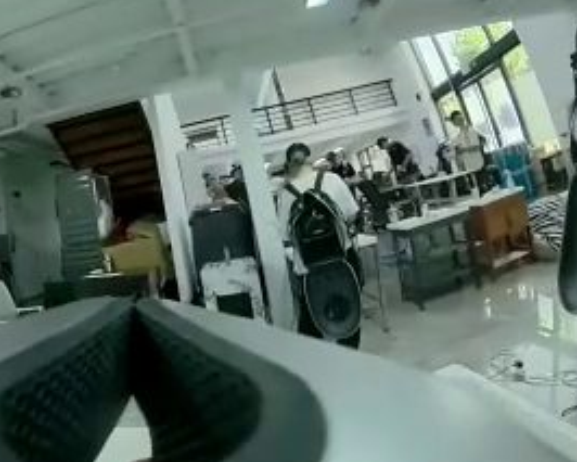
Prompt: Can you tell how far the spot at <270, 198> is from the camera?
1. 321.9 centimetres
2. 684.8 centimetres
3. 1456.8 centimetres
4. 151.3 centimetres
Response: 1

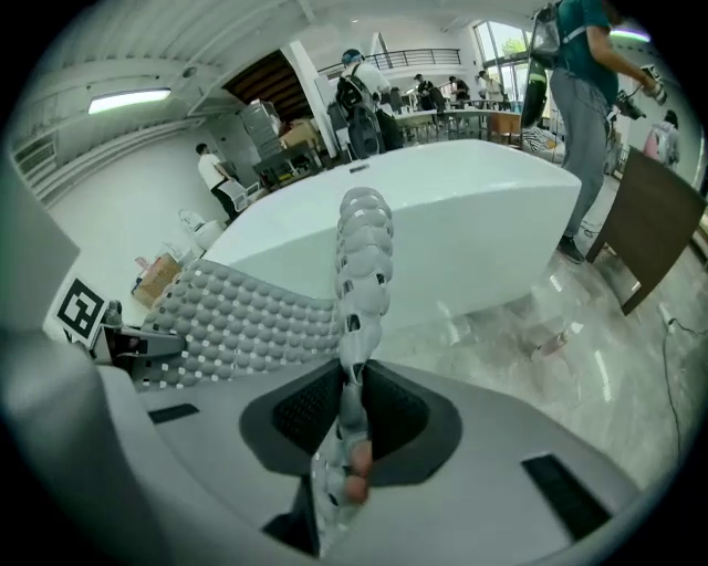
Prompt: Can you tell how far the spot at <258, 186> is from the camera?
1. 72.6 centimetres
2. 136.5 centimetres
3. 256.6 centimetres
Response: 3

